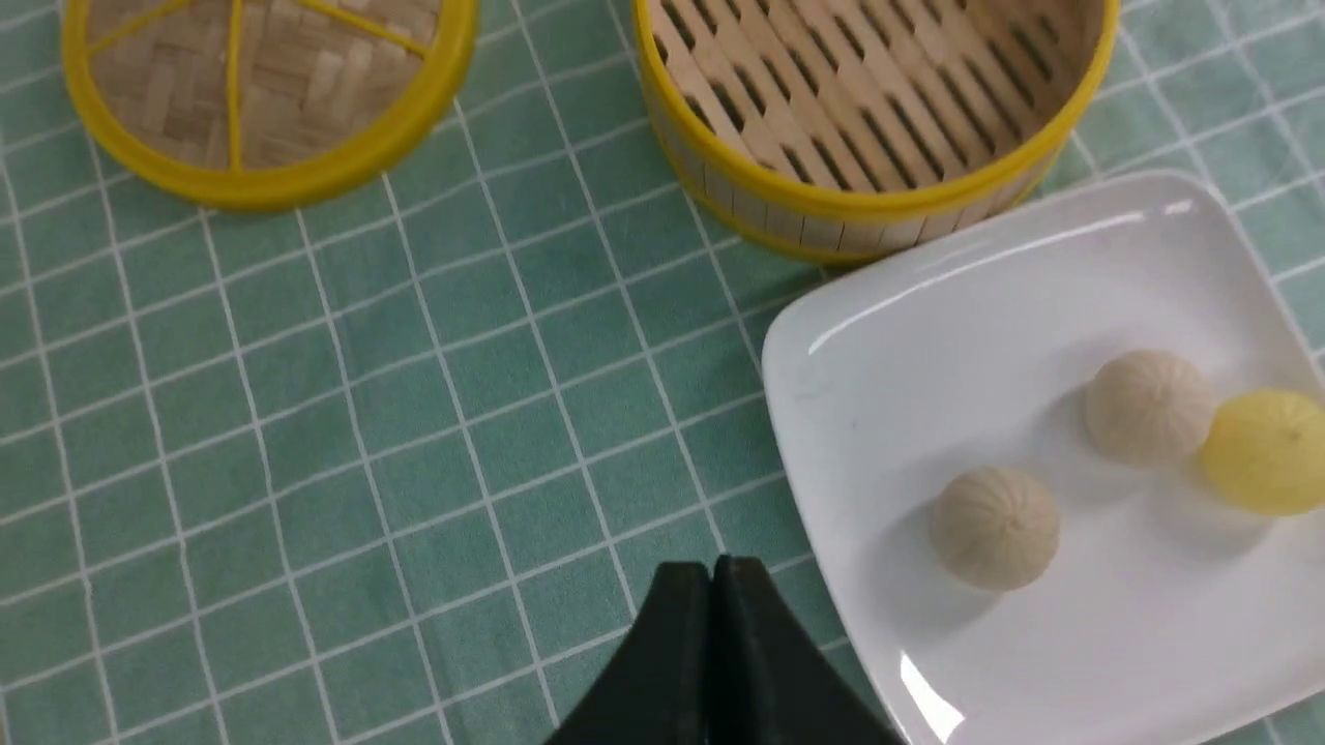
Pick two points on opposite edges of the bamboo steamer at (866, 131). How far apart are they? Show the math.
Real span ≈ 18.6 cm
Opposite edges: (655, 131), (1069, 131)
Apparent span = 1069 − 655 = 414 px
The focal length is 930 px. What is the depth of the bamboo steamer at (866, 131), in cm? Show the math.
Distance = focal length × real span ÷ apparent span = 930 × 18.6 ÷ 414 = 41.8 cm
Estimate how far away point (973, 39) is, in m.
0.456
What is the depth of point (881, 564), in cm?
42.0
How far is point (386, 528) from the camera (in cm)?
44.7
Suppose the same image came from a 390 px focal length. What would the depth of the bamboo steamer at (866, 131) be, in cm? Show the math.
Distance = focal length × real span ÷ apparent span = 390 × 18.6 ÷ 414 = 17.5 cm
